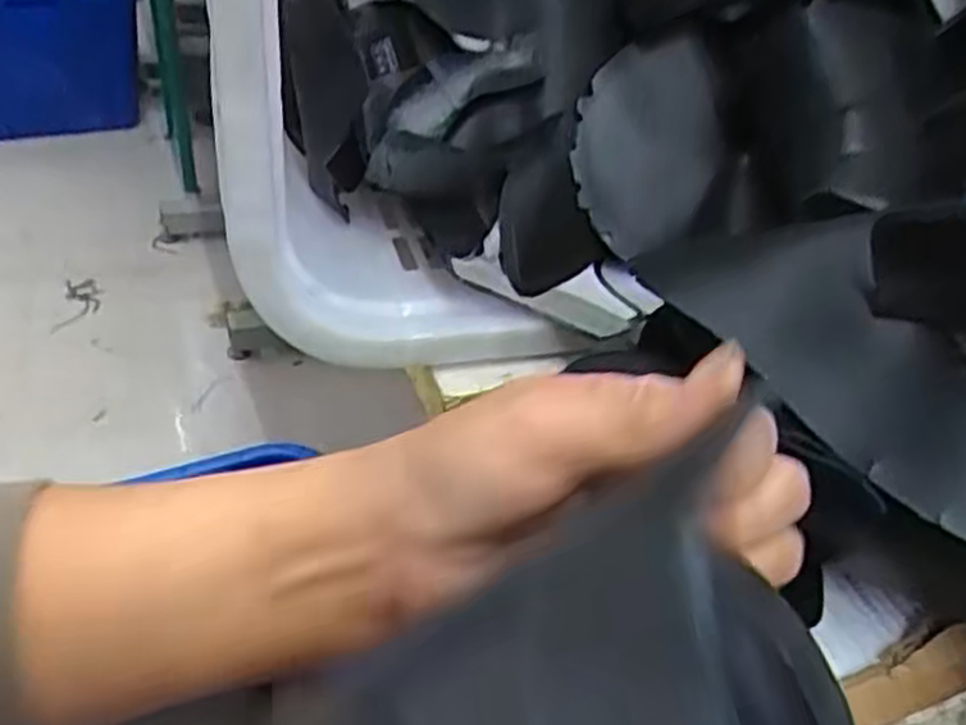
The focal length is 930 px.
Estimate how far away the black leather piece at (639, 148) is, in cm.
64.6
